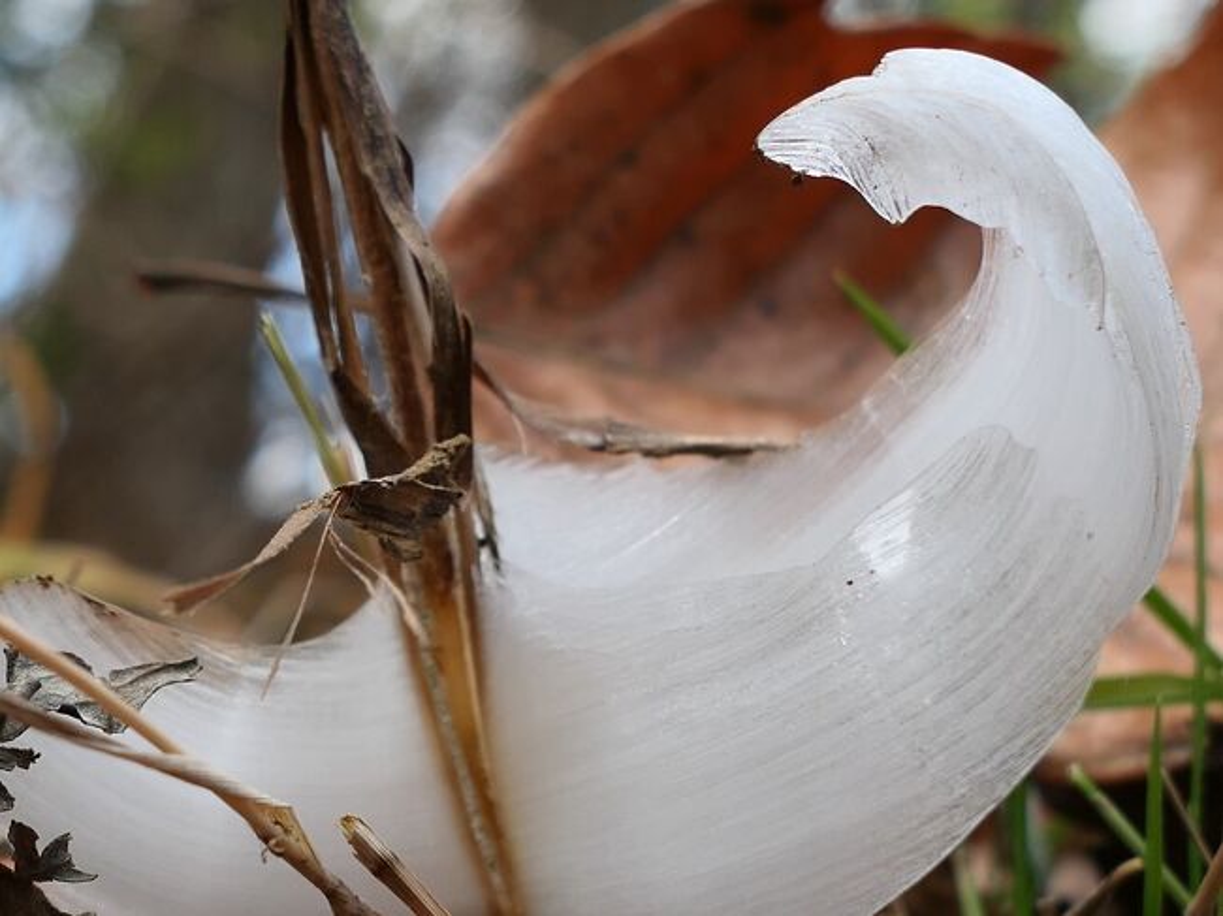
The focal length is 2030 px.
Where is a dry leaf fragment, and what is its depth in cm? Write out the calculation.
Location: (362, 508)
Edge pixels: (166, 599), (467, 456)
Apparent size = √((467 - 166)² + (599 - 456)²) = 333 px
Real size ≈ 2.3 cm
Distance = focal length · real size / apparent size = 2030 · 2.3 / 333 = 14.0 cm
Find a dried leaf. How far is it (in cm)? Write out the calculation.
Location: (618, 431)
Edge pixels: (486, 386), (783, 446)
Apparent size = √((783 - 486)² + (446 - 386)²) = 303 px
Real size ≈ 2.4 cm
Distance = focal length · real size / apparent size = 2030 · 2.4 / 303 = 16.1 cm
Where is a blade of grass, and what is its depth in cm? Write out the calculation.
Location: (1199, 663)
Edge pixels: (1195, 884), (1199, 444)
Apparent size = √((1199 - 1195)² + (884 - 444)²) = 440 px
Real size ≈ 3.6 cm
Distance = focal length · real size / apparent size = 2030 · 3.6 / 440 = 16.6 cm
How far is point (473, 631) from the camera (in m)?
0.150
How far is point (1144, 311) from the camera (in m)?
0.131
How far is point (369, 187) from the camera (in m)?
0.151
